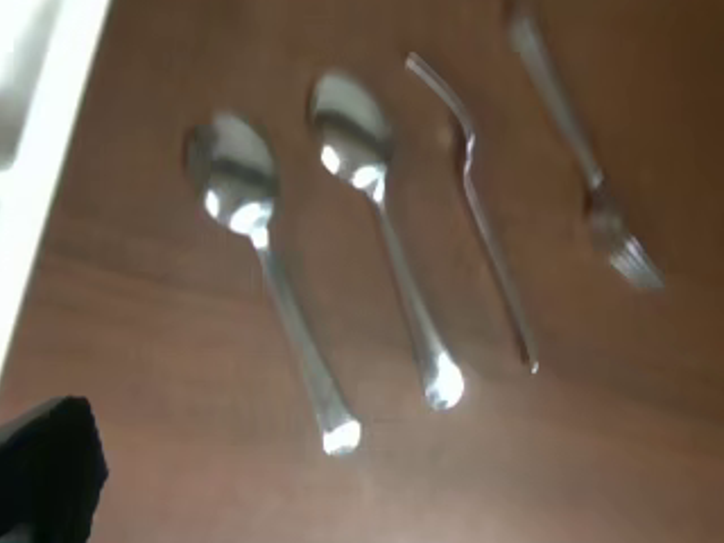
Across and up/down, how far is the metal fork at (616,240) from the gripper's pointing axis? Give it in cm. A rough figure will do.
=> Right: 10cm and down: 16cm
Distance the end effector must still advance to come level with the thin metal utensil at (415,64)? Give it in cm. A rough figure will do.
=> 33cm
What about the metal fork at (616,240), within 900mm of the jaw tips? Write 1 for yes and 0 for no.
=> 1
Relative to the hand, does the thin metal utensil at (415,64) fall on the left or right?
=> Left
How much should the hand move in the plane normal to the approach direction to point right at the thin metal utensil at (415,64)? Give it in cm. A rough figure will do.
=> Left: 2cm and down: 5cm
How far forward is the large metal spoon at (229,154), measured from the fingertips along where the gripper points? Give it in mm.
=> 277mm
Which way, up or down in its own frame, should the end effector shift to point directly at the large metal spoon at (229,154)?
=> Down
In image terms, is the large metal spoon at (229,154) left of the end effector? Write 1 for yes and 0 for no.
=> 1
